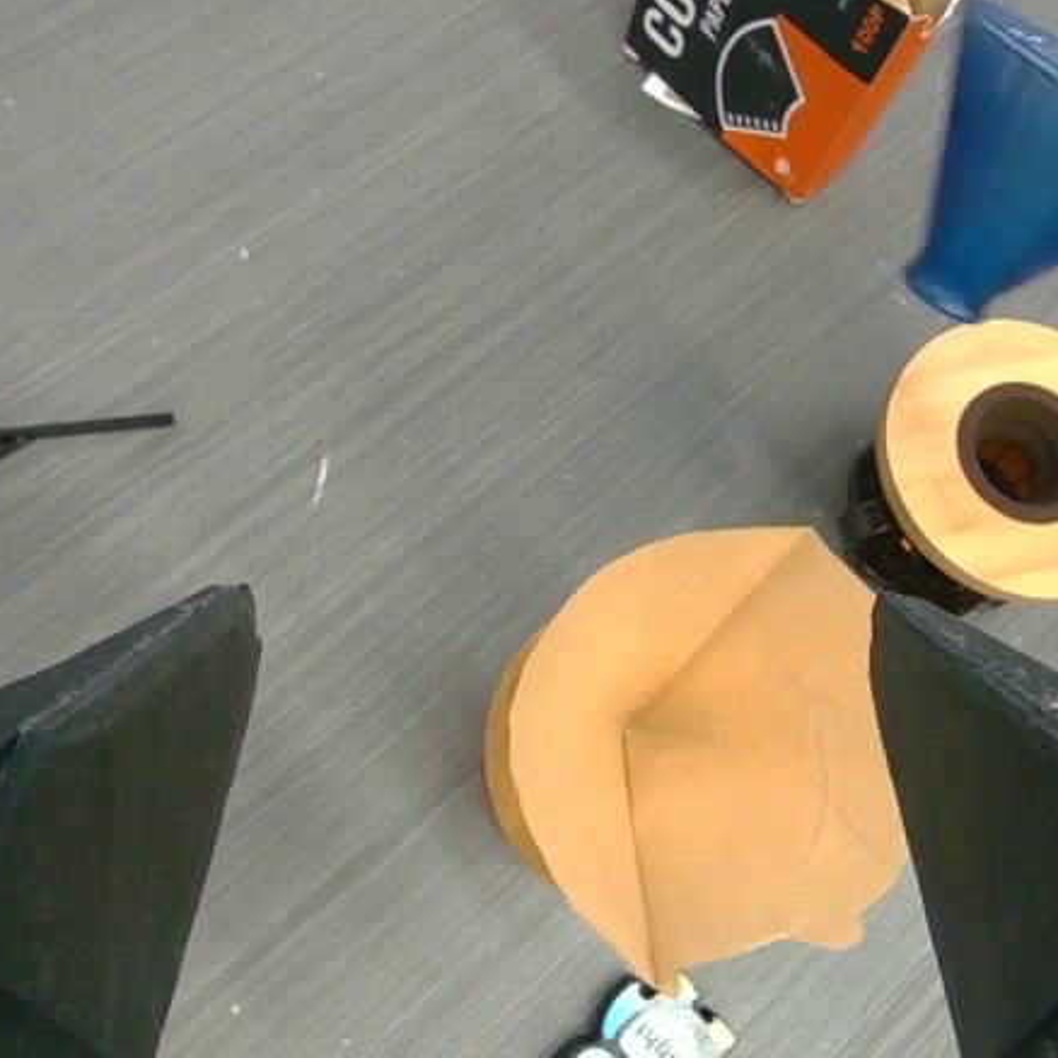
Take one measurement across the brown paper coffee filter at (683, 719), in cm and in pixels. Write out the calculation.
True size ≈ 9.5 cm
Opposite edges: (660, 544), (716, 958)
Size in pixels = √((716 - 660)² + (958 - 544)²) = 418 px
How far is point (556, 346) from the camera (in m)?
0.517
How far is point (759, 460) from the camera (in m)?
0.511
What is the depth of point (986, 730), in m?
0.107
